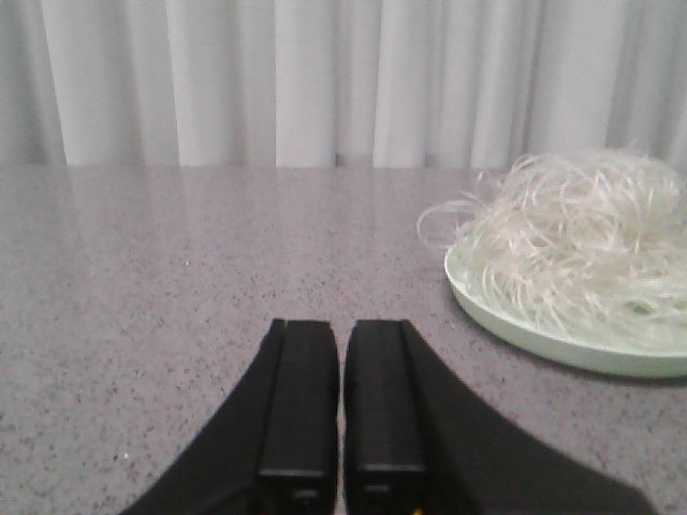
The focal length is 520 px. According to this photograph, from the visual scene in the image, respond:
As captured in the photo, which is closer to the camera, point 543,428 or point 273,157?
point 543,428

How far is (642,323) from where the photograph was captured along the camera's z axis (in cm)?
26.5

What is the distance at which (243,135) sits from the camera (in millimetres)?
737

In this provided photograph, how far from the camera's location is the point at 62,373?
279mm

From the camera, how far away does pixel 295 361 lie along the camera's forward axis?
0.096 meters

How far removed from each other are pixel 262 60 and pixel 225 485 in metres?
0.687

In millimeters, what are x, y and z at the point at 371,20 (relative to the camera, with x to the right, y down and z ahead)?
(35, -271, 673)

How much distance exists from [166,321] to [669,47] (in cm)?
69.9

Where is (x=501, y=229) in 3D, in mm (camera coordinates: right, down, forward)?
(103, -3, 345)

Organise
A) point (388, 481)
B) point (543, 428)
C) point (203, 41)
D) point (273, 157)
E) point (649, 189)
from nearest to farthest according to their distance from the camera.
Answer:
point (388, 481) < point (543, 428) < point (649, 189) < point (203, 41) < point (273, 157)

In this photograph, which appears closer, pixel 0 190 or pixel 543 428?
pixel 543 428

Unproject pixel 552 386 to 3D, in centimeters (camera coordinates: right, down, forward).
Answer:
(10.5, 7.7, 26.8)

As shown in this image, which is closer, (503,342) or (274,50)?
(503,342)

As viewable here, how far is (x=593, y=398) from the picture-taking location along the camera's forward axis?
259 millimetres

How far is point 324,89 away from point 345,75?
0.037 m

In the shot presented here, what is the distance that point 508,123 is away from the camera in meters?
0.700

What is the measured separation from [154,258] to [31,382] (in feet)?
0.537

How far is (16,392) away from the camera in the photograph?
10.44 inches

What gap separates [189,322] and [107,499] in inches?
5.28

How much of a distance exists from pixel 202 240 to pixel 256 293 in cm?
12.0

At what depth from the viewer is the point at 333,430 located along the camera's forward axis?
0.262ft

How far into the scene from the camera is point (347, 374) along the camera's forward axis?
10.0 centimetres

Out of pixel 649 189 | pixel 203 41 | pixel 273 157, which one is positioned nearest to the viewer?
pixel 649 189
